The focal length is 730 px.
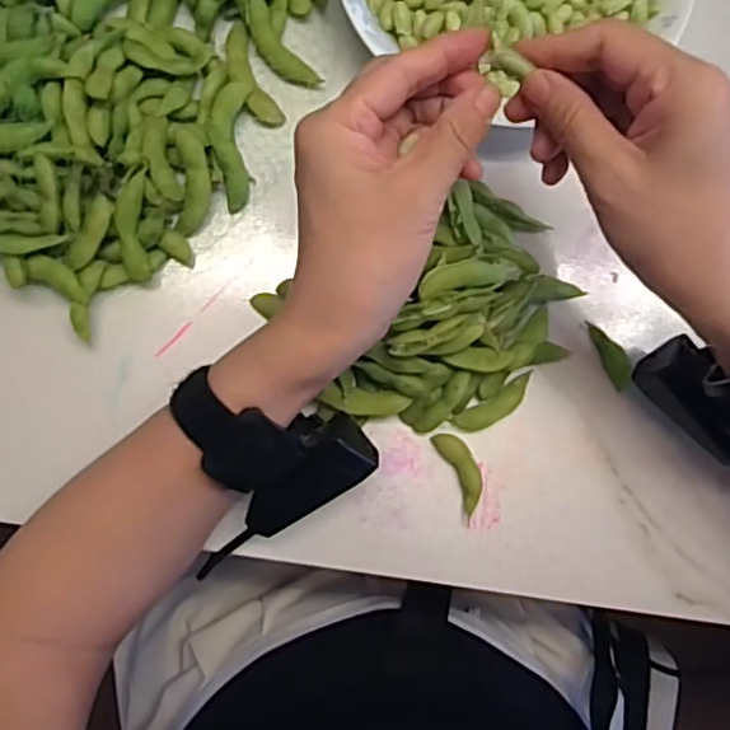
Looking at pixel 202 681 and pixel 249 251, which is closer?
pixel 249 251

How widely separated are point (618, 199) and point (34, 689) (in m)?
0.315

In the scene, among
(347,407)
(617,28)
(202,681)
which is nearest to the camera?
(617,28)

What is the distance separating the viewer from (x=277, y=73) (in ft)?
1.373

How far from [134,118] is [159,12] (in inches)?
2.70

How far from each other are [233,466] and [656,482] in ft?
0.799

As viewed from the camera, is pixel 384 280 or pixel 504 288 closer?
pixel 384 280

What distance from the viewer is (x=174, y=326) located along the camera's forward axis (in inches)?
15.88

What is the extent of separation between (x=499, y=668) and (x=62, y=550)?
0.308m

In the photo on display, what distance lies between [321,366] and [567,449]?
178 millimetres

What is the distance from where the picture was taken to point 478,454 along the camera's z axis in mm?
409

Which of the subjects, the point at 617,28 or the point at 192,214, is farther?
the point at 192,214

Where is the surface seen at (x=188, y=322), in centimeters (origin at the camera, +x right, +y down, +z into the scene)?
(-9.7, -2.4, 40.5)

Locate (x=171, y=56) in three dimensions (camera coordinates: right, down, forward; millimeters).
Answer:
(-106, -168, 399)

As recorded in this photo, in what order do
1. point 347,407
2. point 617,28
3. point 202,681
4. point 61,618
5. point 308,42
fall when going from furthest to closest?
point 202,681 → point 308,42 → point 347,407 → point 61,618 → point 617,28

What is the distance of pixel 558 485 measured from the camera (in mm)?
409

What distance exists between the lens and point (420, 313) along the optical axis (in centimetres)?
36.7

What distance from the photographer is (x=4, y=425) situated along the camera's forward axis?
24.04 inches

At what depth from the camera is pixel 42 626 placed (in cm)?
32.1

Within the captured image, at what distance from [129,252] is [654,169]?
0.850 ft

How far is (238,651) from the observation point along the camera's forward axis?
1.720 ft

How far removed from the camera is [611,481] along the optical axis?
41.3cm

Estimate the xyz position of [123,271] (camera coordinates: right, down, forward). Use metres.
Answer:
(-0.130, -0.050, 0.395)
